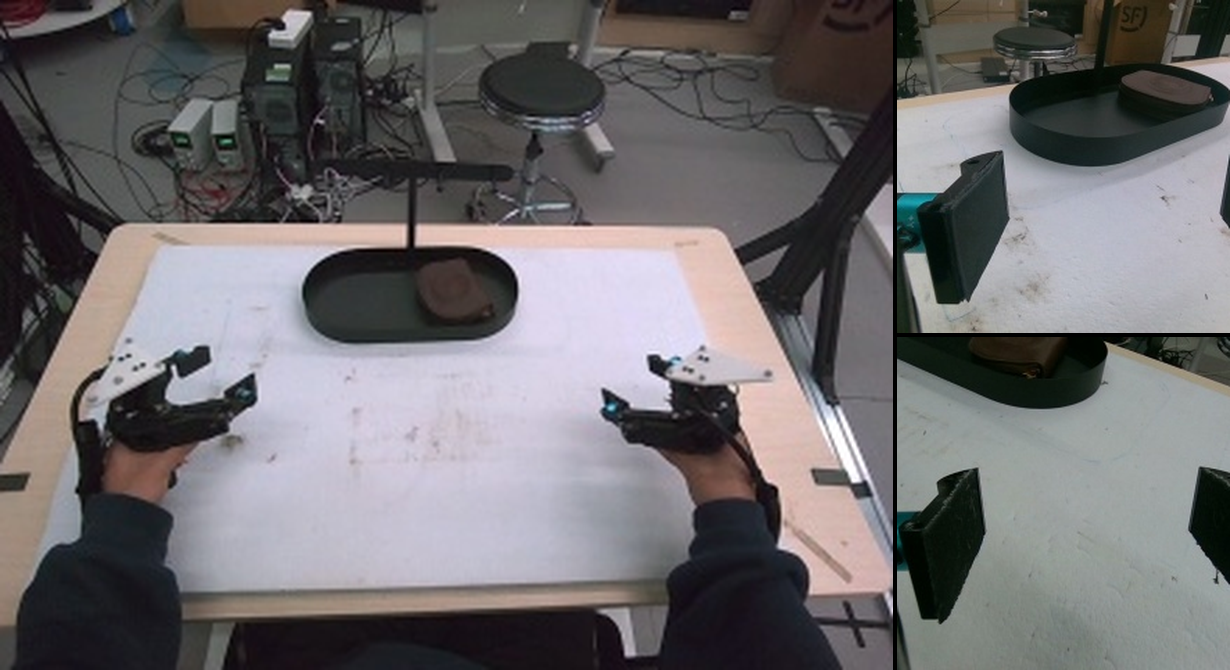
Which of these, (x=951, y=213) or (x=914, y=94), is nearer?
(x=951, y=213)

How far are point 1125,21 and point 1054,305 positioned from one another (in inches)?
103.43

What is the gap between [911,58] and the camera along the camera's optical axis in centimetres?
236.7

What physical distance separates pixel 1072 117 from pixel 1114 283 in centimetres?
21.4

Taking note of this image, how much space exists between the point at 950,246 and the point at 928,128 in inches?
10.47

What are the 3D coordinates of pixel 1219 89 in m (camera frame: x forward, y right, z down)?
(0.391, 0.212, -0.105)

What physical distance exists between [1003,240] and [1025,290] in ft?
0.13

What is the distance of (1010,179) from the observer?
0.816 ft

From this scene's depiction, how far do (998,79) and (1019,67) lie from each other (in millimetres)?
191

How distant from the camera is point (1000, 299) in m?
0.17

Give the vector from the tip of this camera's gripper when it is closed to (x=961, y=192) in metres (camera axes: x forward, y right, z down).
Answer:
(-0.036, -0.044, -0.001)

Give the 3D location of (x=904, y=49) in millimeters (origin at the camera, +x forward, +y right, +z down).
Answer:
(2386, -1203, -893)

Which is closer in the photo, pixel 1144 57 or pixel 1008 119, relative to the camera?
pixel 1008 119

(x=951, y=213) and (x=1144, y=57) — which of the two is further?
(x=1144, y=57)

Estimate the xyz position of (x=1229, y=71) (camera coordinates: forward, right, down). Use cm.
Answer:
(55.3, 31.9, -18.3)

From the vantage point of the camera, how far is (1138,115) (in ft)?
1.20

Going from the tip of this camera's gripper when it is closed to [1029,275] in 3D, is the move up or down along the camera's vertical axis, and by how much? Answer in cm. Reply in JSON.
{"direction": "down", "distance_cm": 5.6}

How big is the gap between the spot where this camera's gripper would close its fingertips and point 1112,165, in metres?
0.16

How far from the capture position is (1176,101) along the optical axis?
1.139ft

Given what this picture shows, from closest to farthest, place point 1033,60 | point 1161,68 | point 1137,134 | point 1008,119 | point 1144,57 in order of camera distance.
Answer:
1. point 1137,134
2. point 1008,119
3. point 1161,68
4. point 1033,60
5. point 1144,57

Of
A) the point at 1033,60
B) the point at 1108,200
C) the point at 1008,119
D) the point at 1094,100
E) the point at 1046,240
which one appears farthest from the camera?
the point at 1033,60

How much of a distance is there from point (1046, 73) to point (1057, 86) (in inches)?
33.69

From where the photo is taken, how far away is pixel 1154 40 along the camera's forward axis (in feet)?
8.29

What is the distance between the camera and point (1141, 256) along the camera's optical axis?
19.1 cm

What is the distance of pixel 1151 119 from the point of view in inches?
14.09

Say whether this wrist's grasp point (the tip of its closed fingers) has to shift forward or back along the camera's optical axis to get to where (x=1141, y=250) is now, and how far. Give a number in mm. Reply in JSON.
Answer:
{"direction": "forward", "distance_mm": 82}

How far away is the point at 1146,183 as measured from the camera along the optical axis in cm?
25.3
